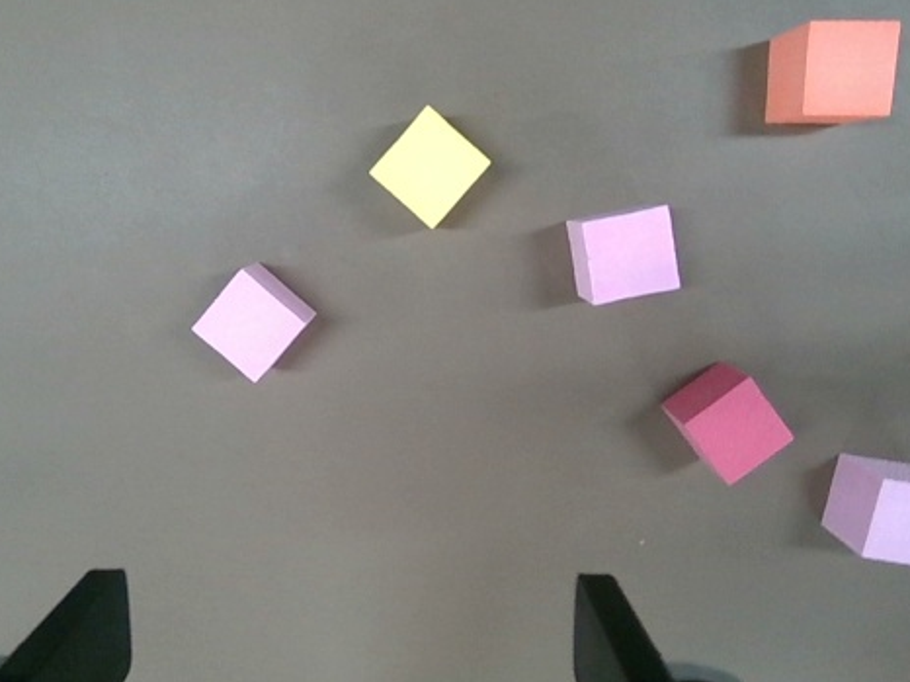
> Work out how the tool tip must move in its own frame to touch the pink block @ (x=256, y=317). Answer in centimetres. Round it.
left: 9, up: 4, forward: 39
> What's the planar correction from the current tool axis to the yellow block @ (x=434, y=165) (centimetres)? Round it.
right: 3, up: 14
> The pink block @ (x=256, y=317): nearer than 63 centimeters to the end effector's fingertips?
yes
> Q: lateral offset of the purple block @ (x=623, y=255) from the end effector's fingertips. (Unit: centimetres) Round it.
right: 17
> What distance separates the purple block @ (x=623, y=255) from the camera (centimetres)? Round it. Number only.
54
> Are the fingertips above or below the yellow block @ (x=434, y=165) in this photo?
below
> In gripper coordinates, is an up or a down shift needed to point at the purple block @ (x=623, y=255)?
up
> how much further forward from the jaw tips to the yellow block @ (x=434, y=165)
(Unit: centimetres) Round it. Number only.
38
